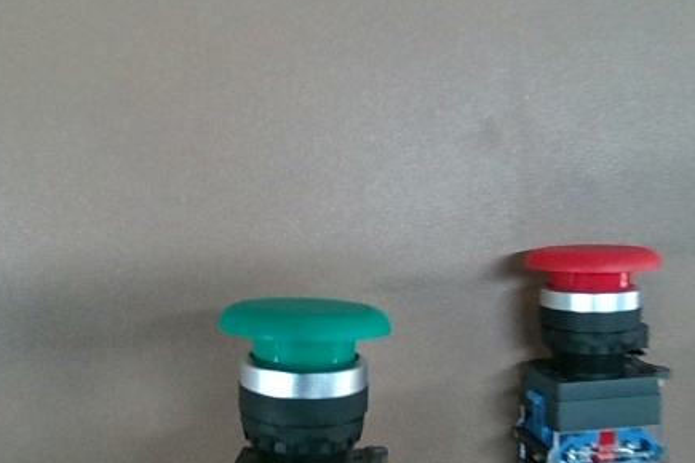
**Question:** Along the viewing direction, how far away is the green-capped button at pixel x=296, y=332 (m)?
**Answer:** 0.130

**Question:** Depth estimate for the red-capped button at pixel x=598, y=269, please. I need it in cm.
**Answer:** 17.5

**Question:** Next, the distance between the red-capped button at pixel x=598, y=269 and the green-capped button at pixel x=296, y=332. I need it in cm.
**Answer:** 9.5

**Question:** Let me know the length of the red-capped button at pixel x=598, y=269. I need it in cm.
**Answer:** 3.5

